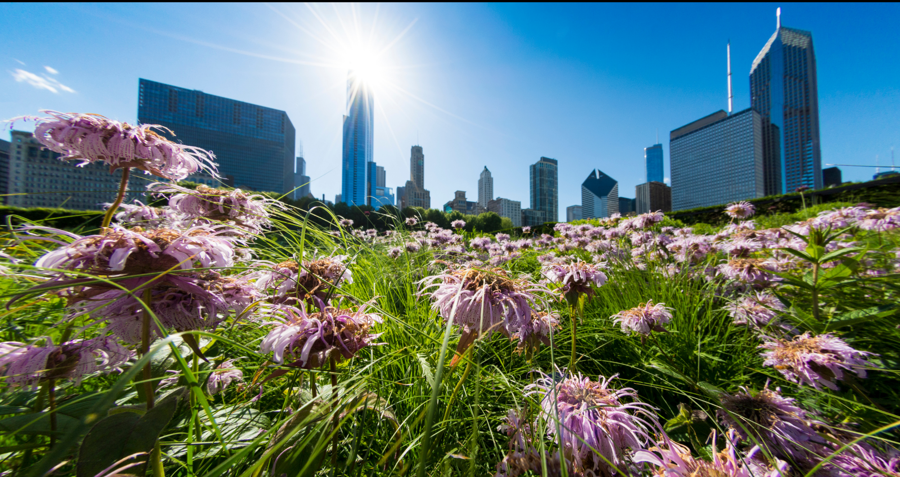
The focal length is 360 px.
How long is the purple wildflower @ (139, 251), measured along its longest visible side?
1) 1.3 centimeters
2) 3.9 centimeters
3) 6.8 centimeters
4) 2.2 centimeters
3)
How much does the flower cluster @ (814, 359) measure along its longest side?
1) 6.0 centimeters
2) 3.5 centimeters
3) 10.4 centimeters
1)
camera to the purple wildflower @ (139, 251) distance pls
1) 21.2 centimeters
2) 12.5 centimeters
2)
